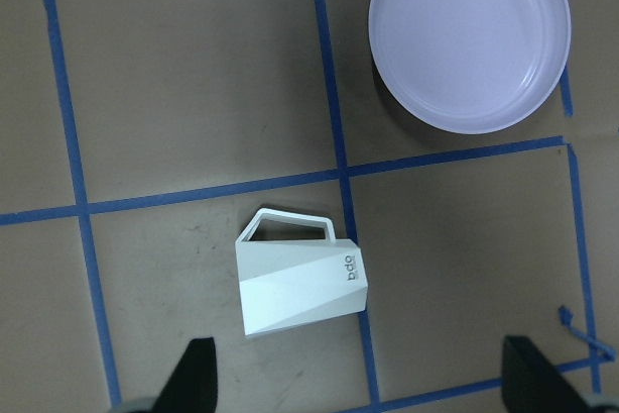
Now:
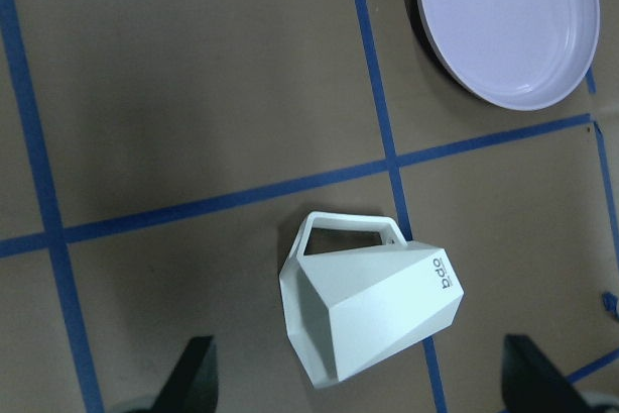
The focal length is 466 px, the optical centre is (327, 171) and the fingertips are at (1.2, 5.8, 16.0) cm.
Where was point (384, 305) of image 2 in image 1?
[291, 286]
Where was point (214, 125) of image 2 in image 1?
[194, 136]
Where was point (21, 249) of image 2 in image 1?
[61, 215]
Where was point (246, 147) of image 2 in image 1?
[218, 154]
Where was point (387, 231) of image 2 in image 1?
[326, 229]
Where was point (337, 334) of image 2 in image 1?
[244, 301]
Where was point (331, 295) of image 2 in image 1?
[245, 272]
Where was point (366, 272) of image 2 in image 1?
[282, 259]
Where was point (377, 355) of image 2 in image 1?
[280, 322]
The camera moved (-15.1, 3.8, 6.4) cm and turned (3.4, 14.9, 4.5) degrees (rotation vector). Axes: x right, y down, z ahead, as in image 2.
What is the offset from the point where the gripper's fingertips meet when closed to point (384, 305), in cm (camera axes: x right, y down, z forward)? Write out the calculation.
In image 1: (291, 286)
Lens distortion: small
Without the rotation = (291, 286) rotated by (-3.4, -14.9, -4.5) degrees = (173, 331)
Disparity in x = 173 - 384 = -211 px
Pixels from centre = 173 - 327 = -154 px
Depth = (focal length * move right - pixels from centre * move ahead) / disparity = (466 * (-15.1) - (-154) * 6.4) / (-211) = (-7036.6 - (-985.6)) / (-211) = -6051 / (-211) = 28.7 cm
Right of the camera = (x - centre x) * depth / focal length = (384 - 327) * 28.7 / 466 = 3.5 cm
Down from the camera = (y - centre y) * depth / focal length = (305 - 171) * 28.7 / 466 = 8.3 cm
Offset = (right, down, depth) - fingertips = (3.5, 8.3, 28.7) - (1.2, 5.8, 16.0) = (2.3, 2.5, 12.7) cm
Between the fingers? no
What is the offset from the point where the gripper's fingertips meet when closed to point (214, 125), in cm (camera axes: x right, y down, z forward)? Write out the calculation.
In image 1: (194, 136)
Lens distortion: small
Without the rotation = (194, 136) rotated by (-3.4, -14.9, -4.5) degrees = (48, 178)
Disparity in x = 48 - 214 = -166 px
Pixels from centre = 48 - 327 = -279 px
Depth = (focal length * move right - pixels from centre * move ahead) / disparity = (466 * (-15.1) - (-279) * 6.4) / (-166) = (-7036.6 - (-1785.6)) / (-166) = -5251 / (-166) = 31.6 cm
Right of the camera = (x - centre x) * depth / focal length = (214 - 327) * 31.6 / 466 = -7.7 cm
Down from the camera = (y - centre y) * depth / focal length = (125 - 171) * 31.6 / 466 = -3.1 cm
Offset = (right, down, depth) - fingertips = (-7.7, -3.1, 31.6) - (1.2, 5.8, 16.0) = (-8.9, -8.9, 15.6) cm
Between the fingers? no
